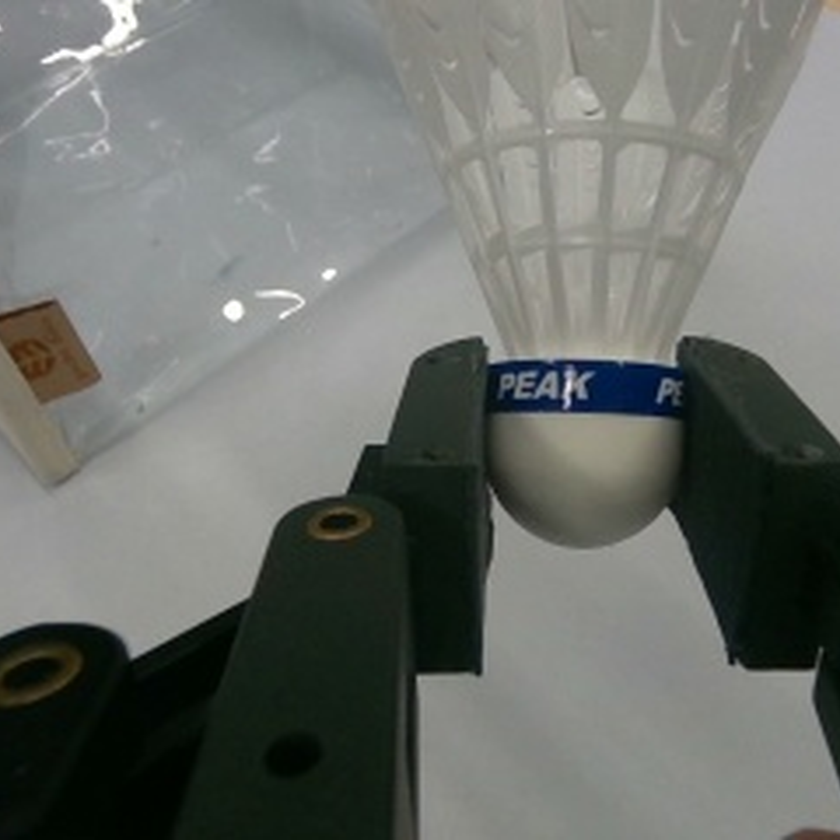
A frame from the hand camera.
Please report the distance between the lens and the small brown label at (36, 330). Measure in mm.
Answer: roughly 203 mm
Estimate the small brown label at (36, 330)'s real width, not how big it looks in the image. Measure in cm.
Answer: roughly 1.8 cm
